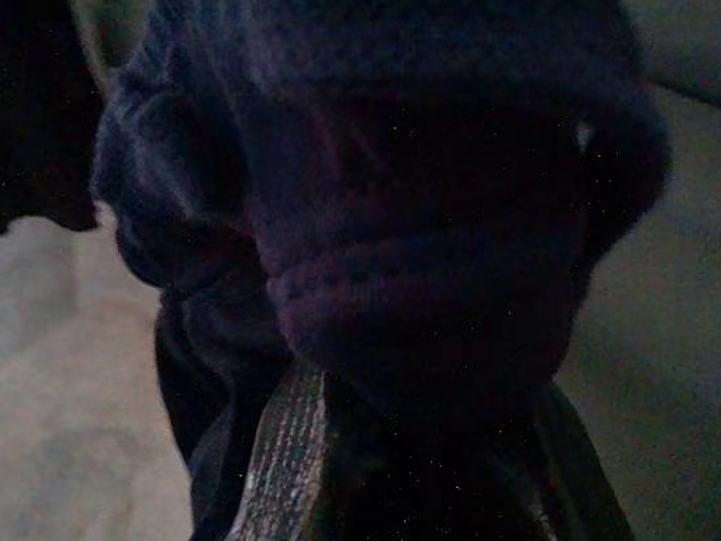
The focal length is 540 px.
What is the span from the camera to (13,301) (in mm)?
876

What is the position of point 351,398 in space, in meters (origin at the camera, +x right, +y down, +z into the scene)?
(-0.001, 0.014, 0.061)

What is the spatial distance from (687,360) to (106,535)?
649 millimetres

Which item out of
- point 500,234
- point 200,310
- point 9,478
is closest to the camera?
point 500,234

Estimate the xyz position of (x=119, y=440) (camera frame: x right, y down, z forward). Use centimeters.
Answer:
(-32.7, 23.0, 72.9)

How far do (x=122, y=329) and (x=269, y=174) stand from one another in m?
0.88

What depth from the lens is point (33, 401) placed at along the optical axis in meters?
0.77

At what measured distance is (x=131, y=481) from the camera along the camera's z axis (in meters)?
0.69

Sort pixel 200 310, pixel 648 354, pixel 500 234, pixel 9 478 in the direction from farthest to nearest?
pixel 9 478, pixel 648 354, pixel 200 310, pixel 500 234

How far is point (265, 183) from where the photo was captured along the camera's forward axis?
0.06 m

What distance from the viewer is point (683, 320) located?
371 mm

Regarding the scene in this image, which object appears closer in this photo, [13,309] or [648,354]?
[648,354]

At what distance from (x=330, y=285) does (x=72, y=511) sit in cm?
76.2

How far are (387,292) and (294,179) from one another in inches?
0.65

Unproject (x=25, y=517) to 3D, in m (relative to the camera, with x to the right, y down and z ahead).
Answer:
(-0.408, 0.301, 0.658)

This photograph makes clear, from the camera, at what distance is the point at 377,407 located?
6.1cm

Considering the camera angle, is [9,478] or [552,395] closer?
[552,395]

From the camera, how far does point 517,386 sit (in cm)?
6.2

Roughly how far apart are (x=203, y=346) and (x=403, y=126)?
0.242ft

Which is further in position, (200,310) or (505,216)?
(200,310)

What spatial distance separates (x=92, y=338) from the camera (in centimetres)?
83.7

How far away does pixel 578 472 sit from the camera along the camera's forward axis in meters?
0.06

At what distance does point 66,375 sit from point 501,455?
2.869ft
